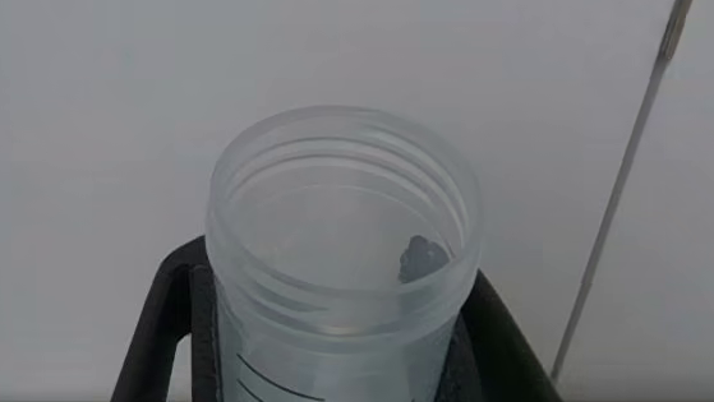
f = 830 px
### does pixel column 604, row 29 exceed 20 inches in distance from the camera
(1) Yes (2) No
(2)

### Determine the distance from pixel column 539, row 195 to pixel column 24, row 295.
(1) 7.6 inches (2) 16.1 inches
(1)

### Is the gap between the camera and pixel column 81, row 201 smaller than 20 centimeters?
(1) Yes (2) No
(2)

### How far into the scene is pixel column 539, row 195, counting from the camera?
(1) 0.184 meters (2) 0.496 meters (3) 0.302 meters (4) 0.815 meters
(3)

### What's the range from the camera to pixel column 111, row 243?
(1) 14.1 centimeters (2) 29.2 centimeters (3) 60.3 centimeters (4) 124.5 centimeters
(2)

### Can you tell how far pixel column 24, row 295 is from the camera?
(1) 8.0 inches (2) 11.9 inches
(2)

